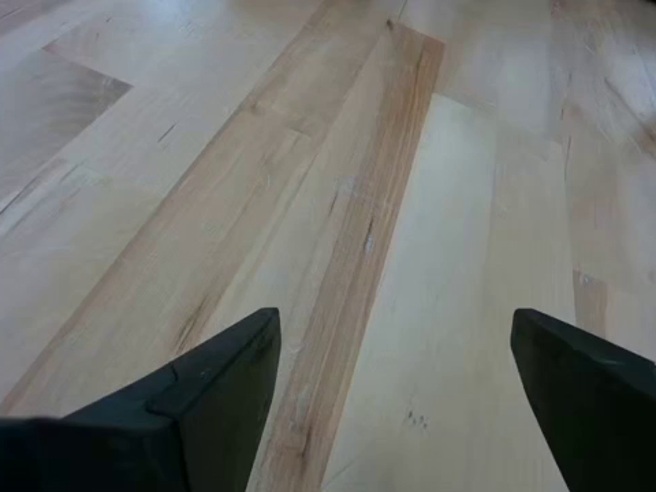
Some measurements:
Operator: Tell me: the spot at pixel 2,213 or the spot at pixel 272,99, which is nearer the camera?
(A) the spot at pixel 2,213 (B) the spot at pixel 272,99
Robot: (A) the spot at pixel 2,213
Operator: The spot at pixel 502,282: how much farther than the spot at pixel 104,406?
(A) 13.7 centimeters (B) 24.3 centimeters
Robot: (A) 13.7 centimeters
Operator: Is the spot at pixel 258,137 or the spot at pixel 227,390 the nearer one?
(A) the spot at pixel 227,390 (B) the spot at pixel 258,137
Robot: (A) the spot at pixel 227,390
